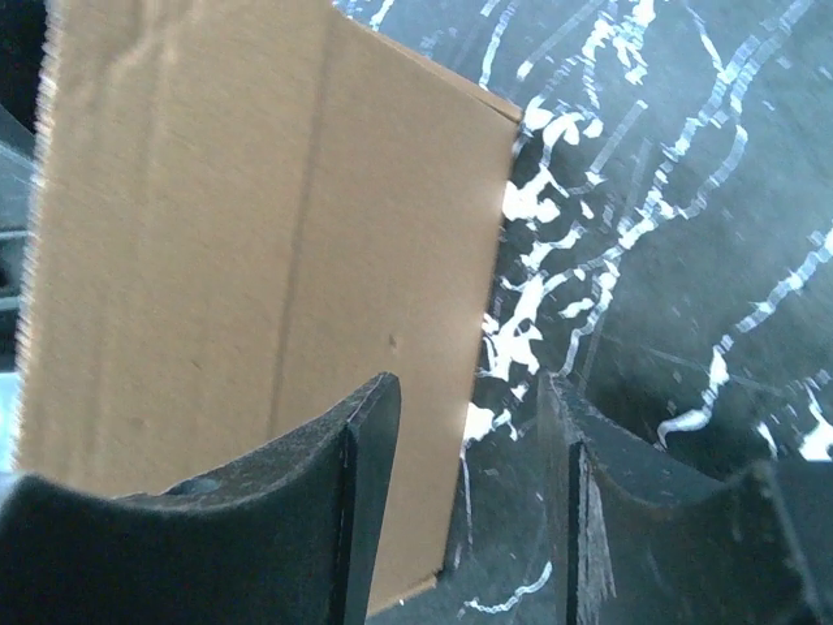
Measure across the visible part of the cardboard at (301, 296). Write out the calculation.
Actual size: about 13.1 cm
Endpoints: (31, 250), (479, 327)
Apparent size = sqrt((479 - 31)^2 + (327 - 250)^2) = 455 px
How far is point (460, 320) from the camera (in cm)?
20.2
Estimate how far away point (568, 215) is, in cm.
19.1
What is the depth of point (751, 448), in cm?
15.3
